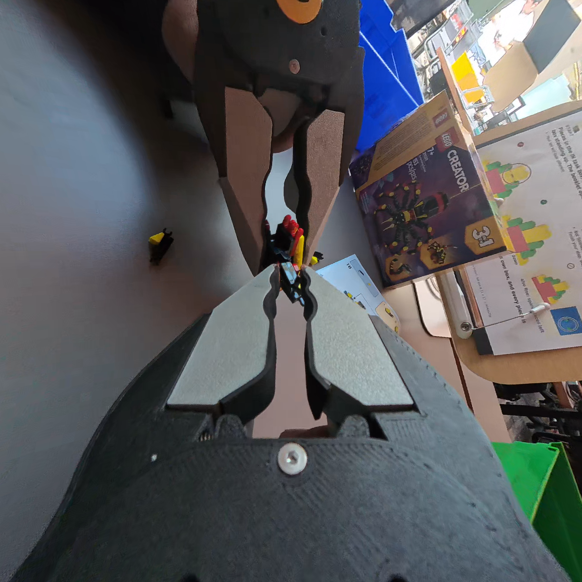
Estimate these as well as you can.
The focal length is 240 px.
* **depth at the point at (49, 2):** 17.0 cm
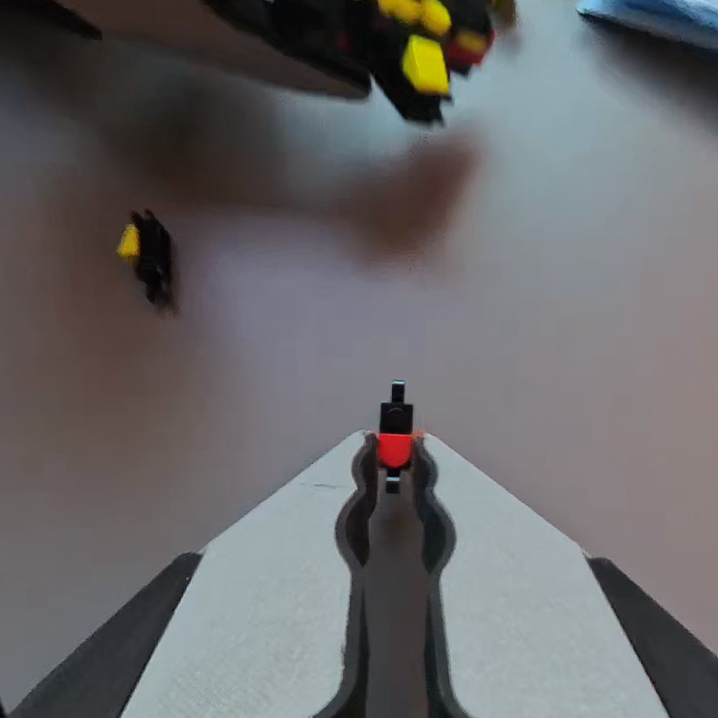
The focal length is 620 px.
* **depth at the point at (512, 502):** 10.5 cm
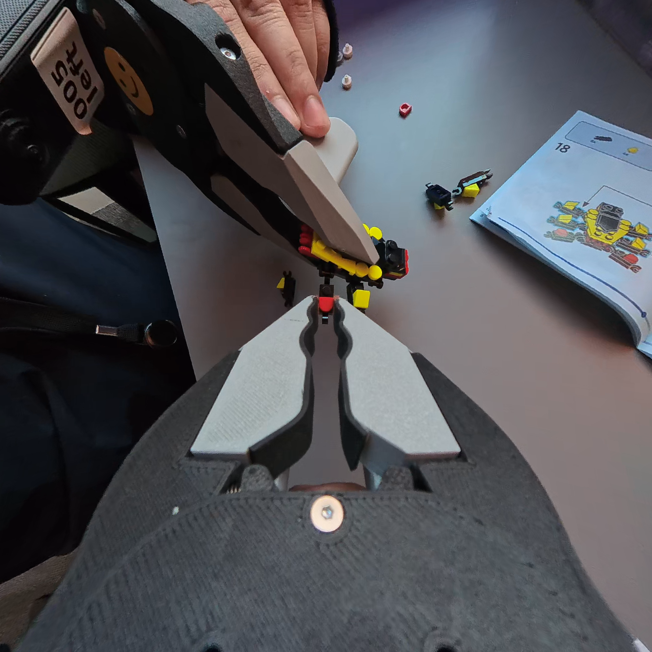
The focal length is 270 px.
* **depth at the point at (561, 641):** 3.7 cm
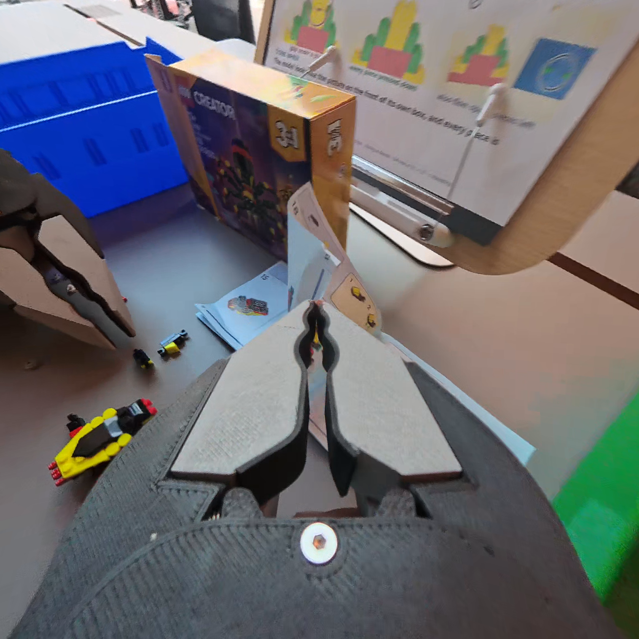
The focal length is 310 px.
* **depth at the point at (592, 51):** 17.2 cm
